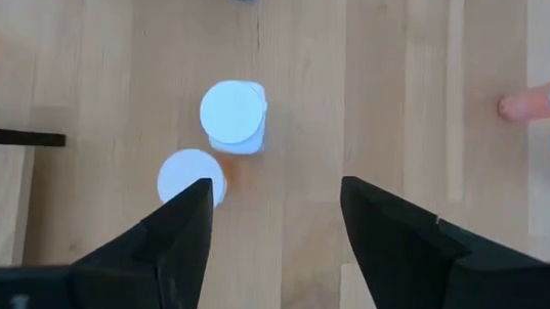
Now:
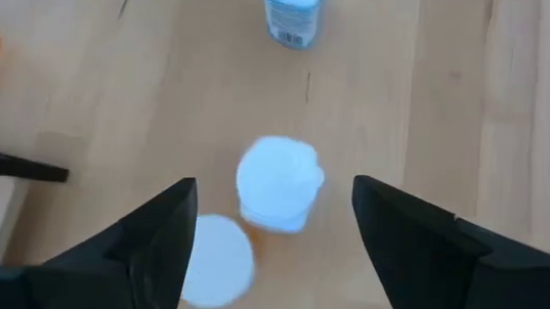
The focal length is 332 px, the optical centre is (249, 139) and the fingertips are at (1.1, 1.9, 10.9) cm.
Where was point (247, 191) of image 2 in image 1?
[209, 125]
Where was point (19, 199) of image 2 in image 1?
[30, 164]
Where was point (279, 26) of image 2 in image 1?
out of view
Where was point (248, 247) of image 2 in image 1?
[218, 168]
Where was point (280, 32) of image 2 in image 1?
out of view
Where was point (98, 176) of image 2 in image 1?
[91, 137]
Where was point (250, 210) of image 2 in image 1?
[217, 141]
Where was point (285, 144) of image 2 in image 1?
[234, 85]
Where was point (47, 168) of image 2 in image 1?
[47, 135]
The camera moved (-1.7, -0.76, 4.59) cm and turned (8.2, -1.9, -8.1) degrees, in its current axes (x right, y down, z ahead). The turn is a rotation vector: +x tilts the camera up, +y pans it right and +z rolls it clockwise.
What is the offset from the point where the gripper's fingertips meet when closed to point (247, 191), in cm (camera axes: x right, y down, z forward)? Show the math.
In image 1: (209, 125)
Lens distortion: small
With the camera's turn undone = (209, 125) rotated by (-8.2, 1.9, 8.1) degrees = (219, 168)
Parallax in x = 219 − 247 = -28 px
Pixels from centre = 219 − 249 = -30 px
Depth = (focal length × move right − pixels from centre × move ahead) / parallax = (332 × (-1.7) − (-30) × 4.59) / (-28) = (-564.4 − (-137.7)) / (-28) = -426.7 / (-28) = 15.2 cm
Right of the camera = (x − centre x) × depth / focal length = (247 − 249) × 15.2 / 332 = -0.1 cm
Down from the camera = (y − centre y) × depth / focal length = (191 − 139) × 15.2 / 332 = 2.4 cm
From the fingertips = (right, down, depth) − fingertips = (-0.1, 2.4, 15.2) − (1.1, 1.9, 10.9) = (-1.2, 0.5, 4.3) cm
Would closing now pinch that exact spot? no
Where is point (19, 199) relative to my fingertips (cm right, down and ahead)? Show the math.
In image 1: (30, 164)
Lens distortion: small
With the camera's turn undone = (30, 164) rotated by (-8.2, 1.9, 8.1) degrees = (38, 181)
Parallax in x = 38 − 19 = 19 px
Pixels from centre = 38 − 249 = -211 px
Depth = (focal length × move right − pixels from centre × move ahead) / parallax = (332 × (-1.7) − (-211) × 4.59) / 19 = (-564.4 − (-968.49)) / 19 = 404.09 / 19 = 21.3 cm
Right of the camera ≈ -14.9 cm
Down from the camera ≈ 3.9 cm
From the fingertips = (right, down, depth) − fingertips = (-14.9, 3.9, 21.3) − (1.1, 1.9, 10.9) = (-16.0, 2.0, 10.4) cm
Would closing now pinch that exact spot? no
